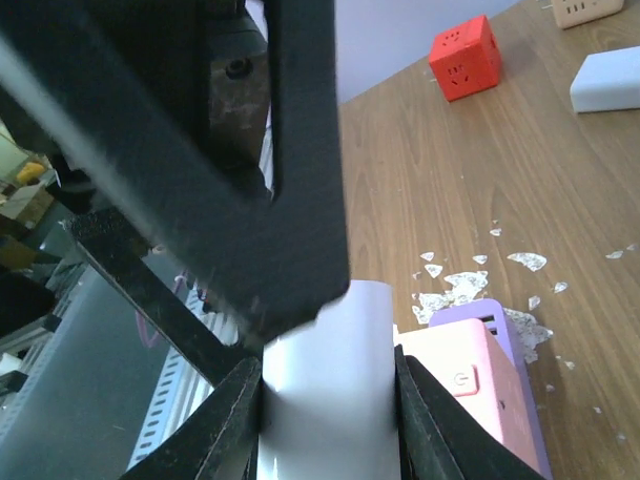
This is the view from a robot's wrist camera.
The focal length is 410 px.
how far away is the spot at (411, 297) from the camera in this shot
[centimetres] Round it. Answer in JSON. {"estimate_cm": 33}
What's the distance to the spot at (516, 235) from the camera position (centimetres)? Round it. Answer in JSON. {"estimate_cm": 31}
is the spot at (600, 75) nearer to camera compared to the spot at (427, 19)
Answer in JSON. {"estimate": true}
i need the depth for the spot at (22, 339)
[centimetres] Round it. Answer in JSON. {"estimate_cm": 78}
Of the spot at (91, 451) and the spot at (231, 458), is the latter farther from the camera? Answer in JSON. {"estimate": false}
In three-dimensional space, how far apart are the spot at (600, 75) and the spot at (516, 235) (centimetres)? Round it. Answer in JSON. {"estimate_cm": 15}
